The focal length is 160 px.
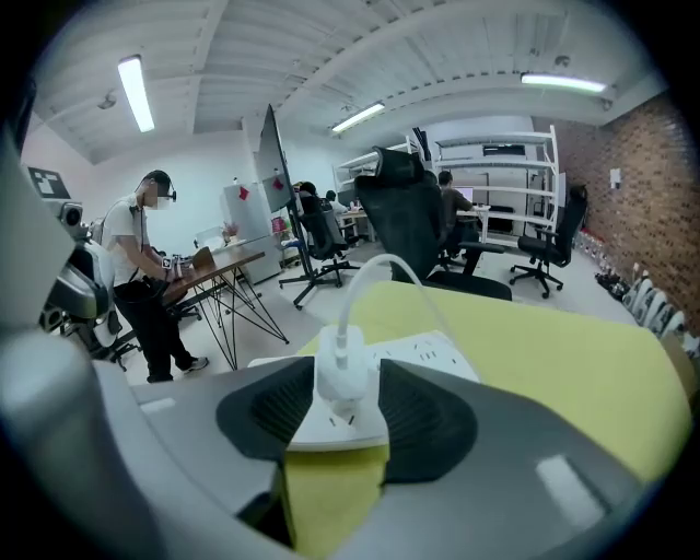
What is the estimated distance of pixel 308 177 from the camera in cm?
320.1

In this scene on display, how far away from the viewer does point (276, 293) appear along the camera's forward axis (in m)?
2.035

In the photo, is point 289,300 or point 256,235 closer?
point 289,300

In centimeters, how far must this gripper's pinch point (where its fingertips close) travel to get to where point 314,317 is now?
143.0

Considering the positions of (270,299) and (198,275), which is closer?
(198,275)

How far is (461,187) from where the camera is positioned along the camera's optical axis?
5.785 feet

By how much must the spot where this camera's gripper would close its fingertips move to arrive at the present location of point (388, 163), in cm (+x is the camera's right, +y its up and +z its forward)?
(16.1, 49.6, 44.4)

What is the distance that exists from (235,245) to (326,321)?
129.9 centimetres

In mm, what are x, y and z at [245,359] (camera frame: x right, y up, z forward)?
(-827, -647, 1121)

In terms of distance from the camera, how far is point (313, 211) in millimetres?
1622

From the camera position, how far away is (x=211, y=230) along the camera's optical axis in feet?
4.916

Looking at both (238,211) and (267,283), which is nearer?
(238,211)

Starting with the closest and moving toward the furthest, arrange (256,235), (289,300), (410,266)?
(410,266) → (289,300) → (256,235)

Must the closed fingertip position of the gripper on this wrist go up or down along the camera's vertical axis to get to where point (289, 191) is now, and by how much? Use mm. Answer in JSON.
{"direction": "up", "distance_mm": 629}

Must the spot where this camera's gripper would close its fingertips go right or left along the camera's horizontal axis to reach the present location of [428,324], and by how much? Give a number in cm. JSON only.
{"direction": "right", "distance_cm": 11.6}

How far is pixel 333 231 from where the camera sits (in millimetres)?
1724

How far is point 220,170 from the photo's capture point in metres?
1.970

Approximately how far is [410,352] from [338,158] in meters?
4.634

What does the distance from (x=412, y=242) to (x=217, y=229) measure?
6.573 ft

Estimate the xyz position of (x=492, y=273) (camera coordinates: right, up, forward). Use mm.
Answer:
(1659, 54, 1550)

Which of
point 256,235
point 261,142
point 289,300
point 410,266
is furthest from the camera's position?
point 256,235

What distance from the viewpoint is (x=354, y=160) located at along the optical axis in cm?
301.5

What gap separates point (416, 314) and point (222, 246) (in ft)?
6.584

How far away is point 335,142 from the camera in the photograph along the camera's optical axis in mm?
3393

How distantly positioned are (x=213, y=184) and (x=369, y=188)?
284.3 centimetres

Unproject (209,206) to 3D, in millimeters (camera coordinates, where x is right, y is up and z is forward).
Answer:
(-2178, 1135, 2003)

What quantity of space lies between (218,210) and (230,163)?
0.830m
